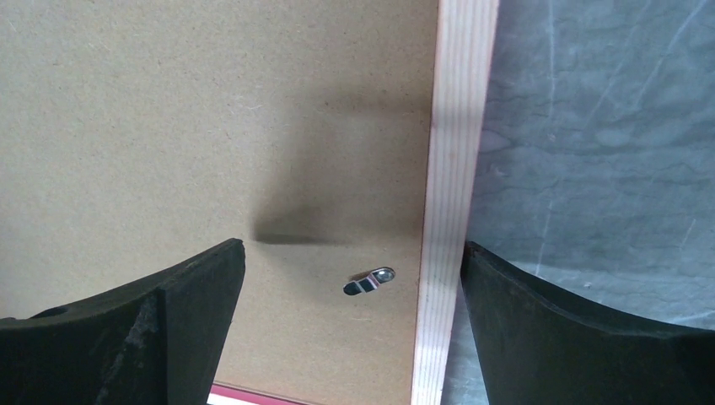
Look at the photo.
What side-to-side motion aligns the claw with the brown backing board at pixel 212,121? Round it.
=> It comes to 2 inches to the left.
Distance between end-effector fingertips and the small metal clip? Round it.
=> Distance is 1 inch.
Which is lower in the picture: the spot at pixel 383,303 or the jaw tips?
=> In the picture, the spot at pixel 383,303 appears lower than the jaw tips.
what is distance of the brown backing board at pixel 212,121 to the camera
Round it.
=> I'd estimate 5 inches.
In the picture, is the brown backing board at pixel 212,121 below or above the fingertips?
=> The brown backing board at pixel 212,121 appears above the fingertips in the picture.
